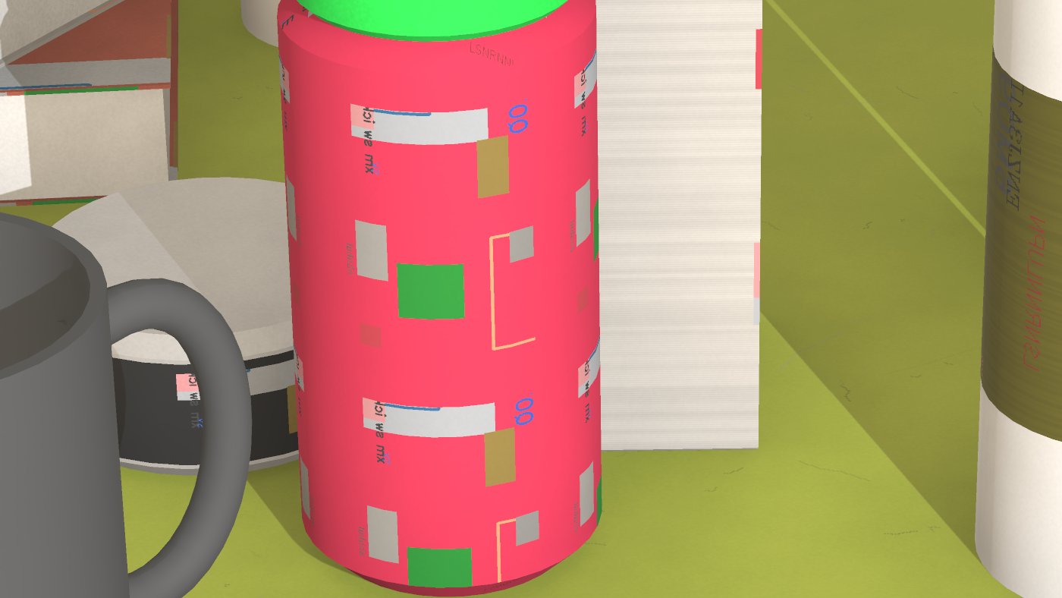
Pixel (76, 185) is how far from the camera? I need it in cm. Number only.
104.4

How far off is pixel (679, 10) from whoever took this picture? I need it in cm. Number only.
88.0

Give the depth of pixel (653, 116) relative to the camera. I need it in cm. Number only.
89.2

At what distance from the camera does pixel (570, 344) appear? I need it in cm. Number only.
85.9

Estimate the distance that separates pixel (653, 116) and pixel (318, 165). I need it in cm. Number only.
8.8

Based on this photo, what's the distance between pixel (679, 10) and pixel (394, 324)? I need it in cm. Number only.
9.5

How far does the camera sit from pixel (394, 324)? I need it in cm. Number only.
84.3

